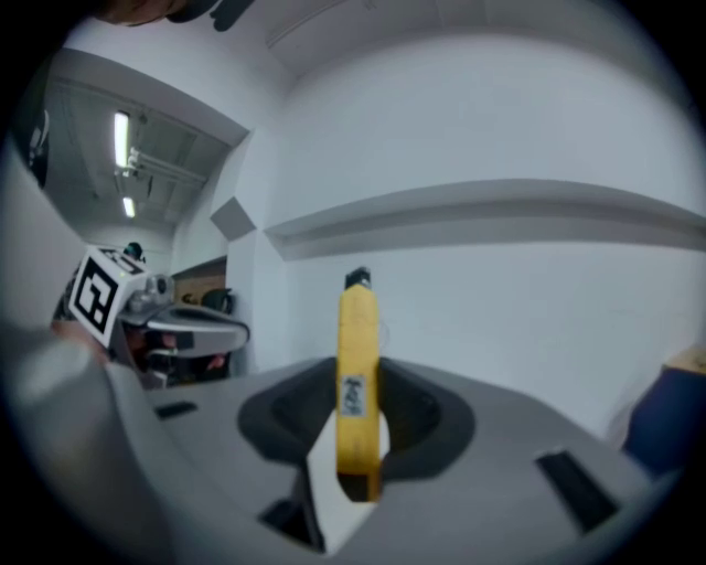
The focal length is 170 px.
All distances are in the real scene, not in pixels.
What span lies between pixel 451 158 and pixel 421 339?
0.603 m

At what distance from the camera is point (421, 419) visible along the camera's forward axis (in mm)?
64

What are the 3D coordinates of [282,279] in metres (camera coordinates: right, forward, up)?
(-0.418, 0.896, -0.006)

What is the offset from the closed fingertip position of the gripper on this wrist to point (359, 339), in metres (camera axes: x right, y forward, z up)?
(0.009, 0.000, 0.013)

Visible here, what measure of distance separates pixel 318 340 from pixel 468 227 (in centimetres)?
80.2

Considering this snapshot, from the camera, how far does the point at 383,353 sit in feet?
2.049

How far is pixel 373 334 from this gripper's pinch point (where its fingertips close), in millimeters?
24

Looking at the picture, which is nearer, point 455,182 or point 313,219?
point 455,182

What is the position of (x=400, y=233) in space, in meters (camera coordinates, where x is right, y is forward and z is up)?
(0.170, 0.614, 0.174)

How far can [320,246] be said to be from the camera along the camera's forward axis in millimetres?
797

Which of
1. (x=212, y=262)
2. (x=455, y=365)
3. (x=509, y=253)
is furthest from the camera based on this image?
(x=212, y=262)

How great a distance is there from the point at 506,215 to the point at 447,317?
1.357ft

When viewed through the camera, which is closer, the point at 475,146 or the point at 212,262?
the point at 475,146

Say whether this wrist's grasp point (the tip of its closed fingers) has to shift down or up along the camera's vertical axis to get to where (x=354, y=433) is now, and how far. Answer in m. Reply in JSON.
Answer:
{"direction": "down", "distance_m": 0.042}

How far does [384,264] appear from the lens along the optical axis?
64.2 cm

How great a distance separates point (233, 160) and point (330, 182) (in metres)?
0.777

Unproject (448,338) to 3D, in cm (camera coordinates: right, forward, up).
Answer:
(31.9, 51.6, -20.7)

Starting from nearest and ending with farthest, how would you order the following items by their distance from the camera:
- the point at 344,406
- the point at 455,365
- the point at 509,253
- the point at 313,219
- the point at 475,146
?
the point at 344,406 < the point at 475,146 < the point at 509,253 < the point at 455,365 < the point at 313,219

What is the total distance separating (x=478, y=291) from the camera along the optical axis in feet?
1.574

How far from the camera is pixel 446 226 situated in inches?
21.13

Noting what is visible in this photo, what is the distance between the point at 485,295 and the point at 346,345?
56.5 centimetres

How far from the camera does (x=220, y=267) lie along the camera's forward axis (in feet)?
4.812

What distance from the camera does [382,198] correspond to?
502mm

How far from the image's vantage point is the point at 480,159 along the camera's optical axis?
34.7cm

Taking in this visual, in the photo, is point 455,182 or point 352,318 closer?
point 352,318

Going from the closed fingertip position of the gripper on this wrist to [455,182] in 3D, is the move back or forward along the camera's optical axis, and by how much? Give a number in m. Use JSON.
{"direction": "forward", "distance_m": 0.277}

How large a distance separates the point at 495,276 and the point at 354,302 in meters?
0.571
